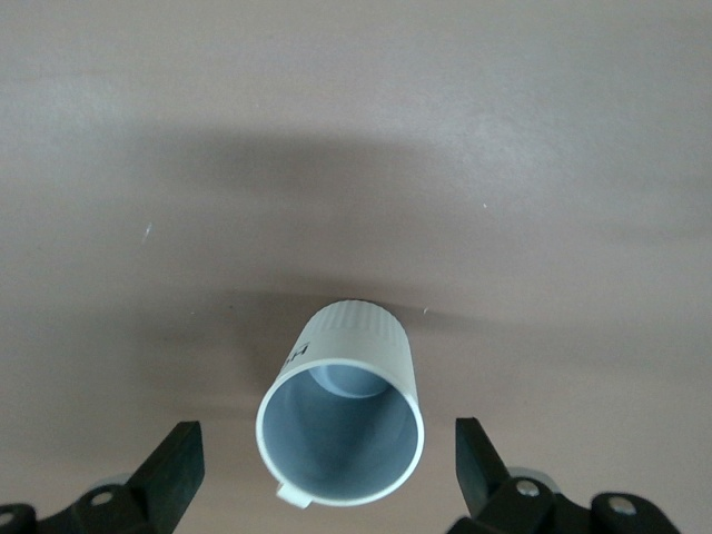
> Judging from the image, how far is the cup at <346, 413> from the surface at <362, 164>? Roughly is fine.
17 centimeters
> Is the cup at <346, 413> less than 72 centimeters away from where the picture was taken? Answer yes or no.
yes
> distance camera the surface at <18, 156>
Roughly is fine.
29 centimeters
> what is distance of the surface at <362, 164> to the camera
Roughly is fine.
27 centimeters
> what's the real distance the surface at <296, 208> to the surface at <61, 245>
Roughly is fine.
17 centimeters
> how far is it the surface at <18, 156> to the surface at <287, 201>
Roughly is fine.
19 centimeters
> is the surface at <61, 245> closer than 20 centimeters to the camera
Answer yes or no.
no
